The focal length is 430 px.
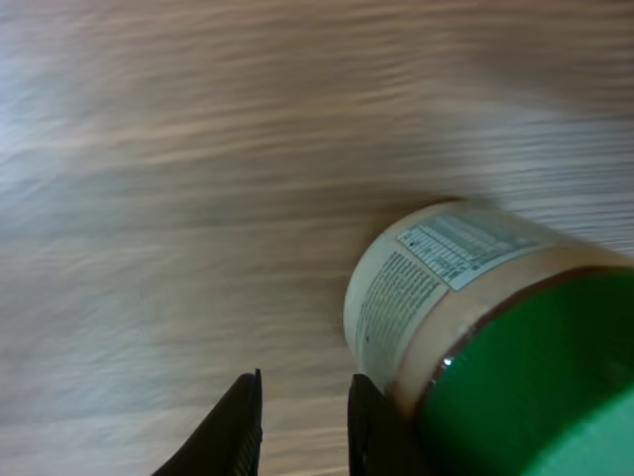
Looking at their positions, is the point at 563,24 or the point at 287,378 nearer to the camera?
the point at 563,24

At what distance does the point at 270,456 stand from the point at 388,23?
0.147 meters

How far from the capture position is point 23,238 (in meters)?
0.123

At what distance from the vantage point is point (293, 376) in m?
0.145

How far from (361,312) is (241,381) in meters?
0.040

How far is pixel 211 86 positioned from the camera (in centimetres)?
11.7

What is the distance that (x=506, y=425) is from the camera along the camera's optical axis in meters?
0.062

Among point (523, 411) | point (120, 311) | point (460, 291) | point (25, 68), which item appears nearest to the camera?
point (523, 411)

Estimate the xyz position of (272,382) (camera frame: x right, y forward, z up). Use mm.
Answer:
(-15, 145, -49)

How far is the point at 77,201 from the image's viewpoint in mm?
121

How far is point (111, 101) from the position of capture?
0.377ft

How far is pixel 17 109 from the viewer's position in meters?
0.113

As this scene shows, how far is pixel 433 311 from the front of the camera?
85 millimetres

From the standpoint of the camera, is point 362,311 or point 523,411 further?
point 362,311

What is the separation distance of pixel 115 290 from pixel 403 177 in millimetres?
95

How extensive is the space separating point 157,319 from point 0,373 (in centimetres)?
5.4

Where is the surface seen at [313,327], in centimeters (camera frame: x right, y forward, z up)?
(-0.1, 14.1, -2.9)
